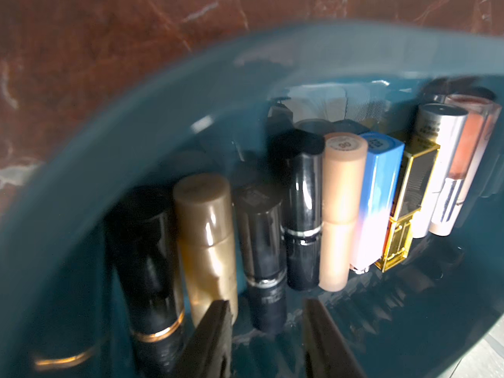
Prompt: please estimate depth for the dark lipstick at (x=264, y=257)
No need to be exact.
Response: The camera is 4 inches from the dark lipstick at (x=264, y=257).

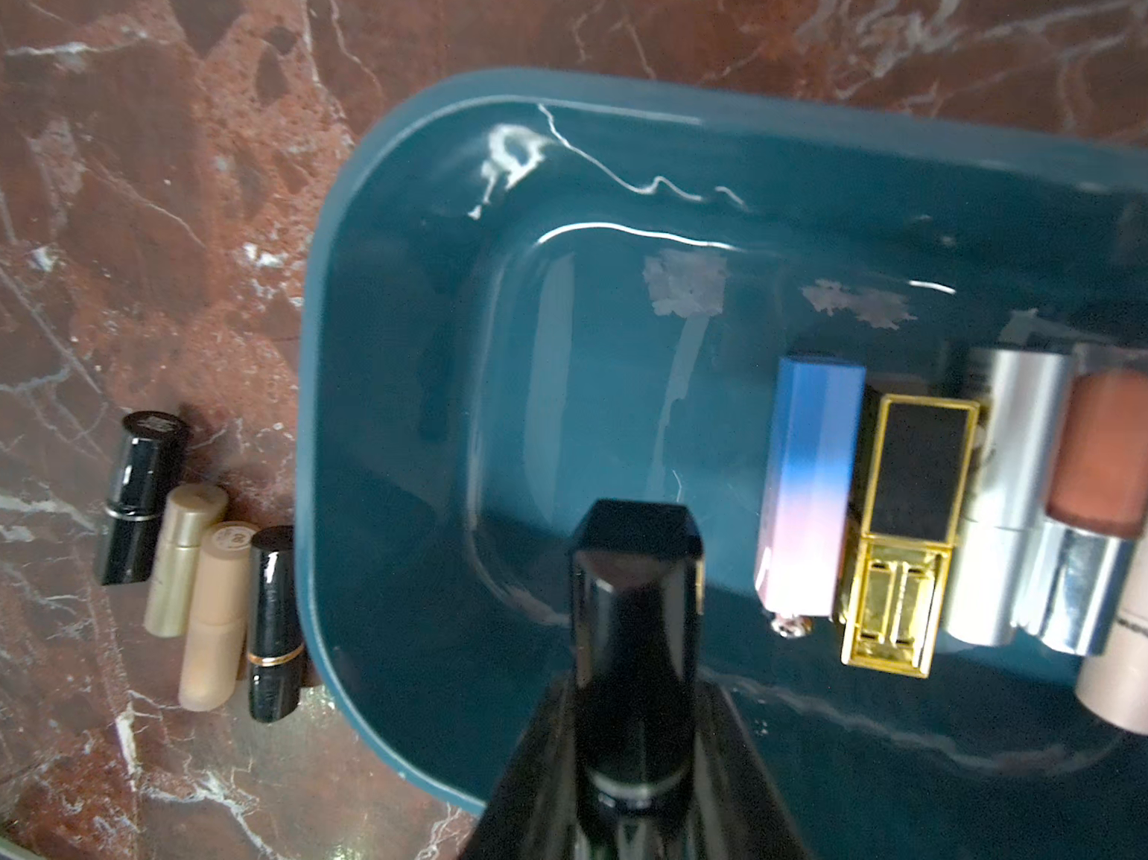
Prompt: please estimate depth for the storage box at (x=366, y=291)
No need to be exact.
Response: The camera is 5 inches from the storage box at (x=366, y=291).

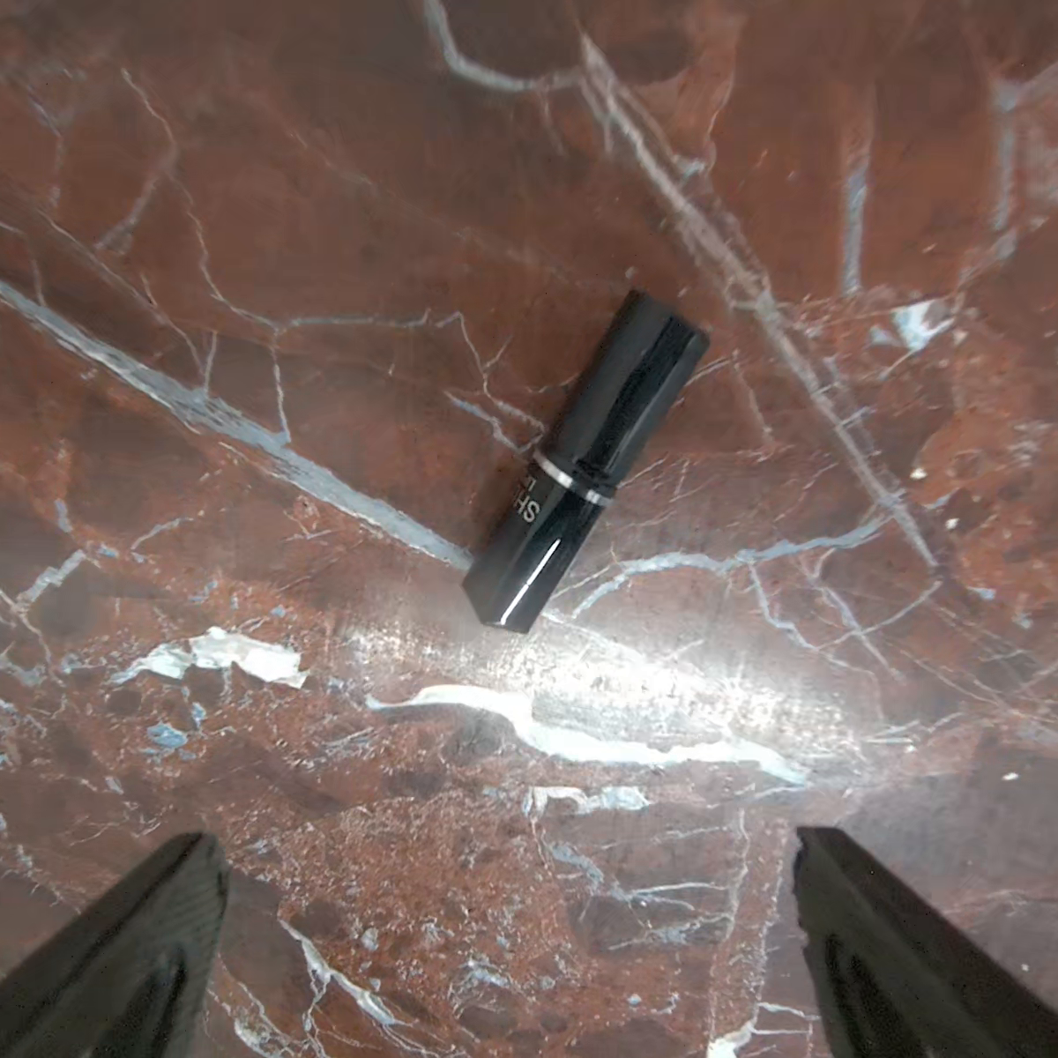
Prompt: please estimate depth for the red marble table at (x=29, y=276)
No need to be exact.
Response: The camera is 5 inches from the red marble table at (x=29, y=276).

